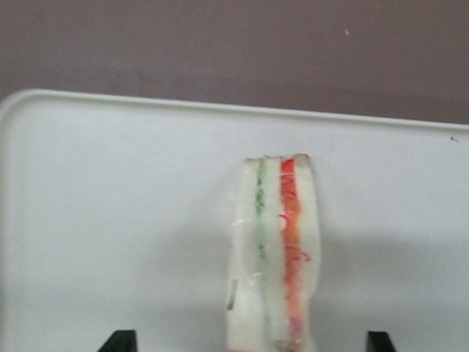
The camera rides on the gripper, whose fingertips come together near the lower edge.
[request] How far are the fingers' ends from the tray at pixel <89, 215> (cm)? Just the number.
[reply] 19.9
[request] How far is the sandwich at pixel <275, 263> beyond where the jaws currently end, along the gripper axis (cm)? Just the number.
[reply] 12.3
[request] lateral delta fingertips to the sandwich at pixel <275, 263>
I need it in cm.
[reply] right by 0.5
